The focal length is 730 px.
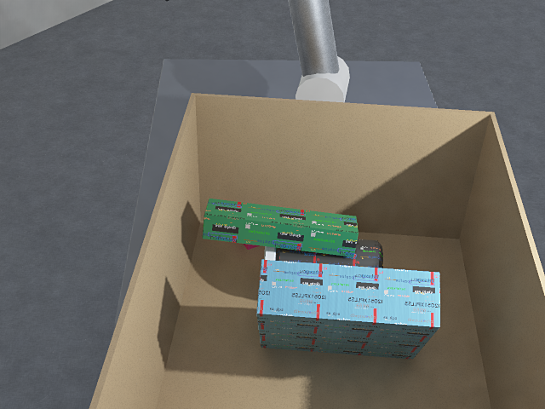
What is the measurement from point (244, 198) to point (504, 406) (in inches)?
18.19

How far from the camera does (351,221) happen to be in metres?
0.93

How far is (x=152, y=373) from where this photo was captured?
2.633ft

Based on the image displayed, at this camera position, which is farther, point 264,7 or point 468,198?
point 264,7

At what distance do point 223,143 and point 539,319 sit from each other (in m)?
0.49

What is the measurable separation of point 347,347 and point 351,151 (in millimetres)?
278

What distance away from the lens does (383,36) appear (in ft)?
11.19

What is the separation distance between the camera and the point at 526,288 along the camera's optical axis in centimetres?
75.1

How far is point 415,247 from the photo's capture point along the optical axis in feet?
3.51

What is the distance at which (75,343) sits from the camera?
1.92m

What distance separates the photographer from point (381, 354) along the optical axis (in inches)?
35.31

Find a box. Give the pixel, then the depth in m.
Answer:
(347, 308), 0.759 m

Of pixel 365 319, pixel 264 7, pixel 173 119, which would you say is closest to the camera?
pixel 365 319

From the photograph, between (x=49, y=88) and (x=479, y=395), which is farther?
(x=49, y=88)

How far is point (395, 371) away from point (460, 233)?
27.9 cm

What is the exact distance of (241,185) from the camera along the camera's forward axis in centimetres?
105.6

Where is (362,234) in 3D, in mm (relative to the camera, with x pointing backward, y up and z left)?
(-1089, -45, -134)

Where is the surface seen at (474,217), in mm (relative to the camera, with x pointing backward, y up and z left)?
(-999, -18, -277)
